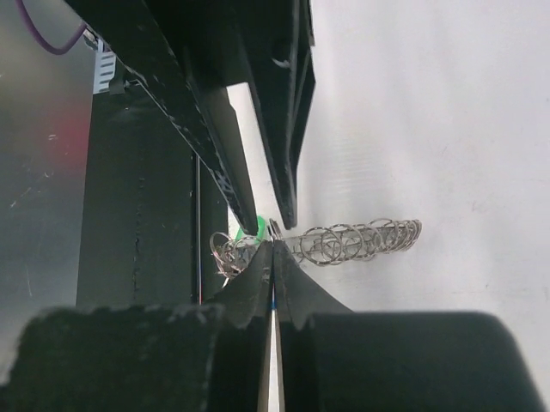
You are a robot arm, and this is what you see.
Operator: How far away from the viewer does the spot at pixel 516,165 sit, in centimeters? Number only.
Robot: 29.0
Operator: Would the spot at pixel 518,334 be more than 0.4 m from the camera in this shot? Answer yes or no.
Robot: no
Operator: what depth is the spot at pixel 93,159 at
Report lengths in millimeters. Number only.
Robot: 376
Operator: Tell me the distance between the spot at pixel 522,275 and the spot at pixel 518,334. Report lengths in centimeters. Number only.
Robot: 4.7
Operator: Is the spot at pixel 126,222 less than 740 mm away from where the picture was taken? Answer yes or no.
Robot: yes
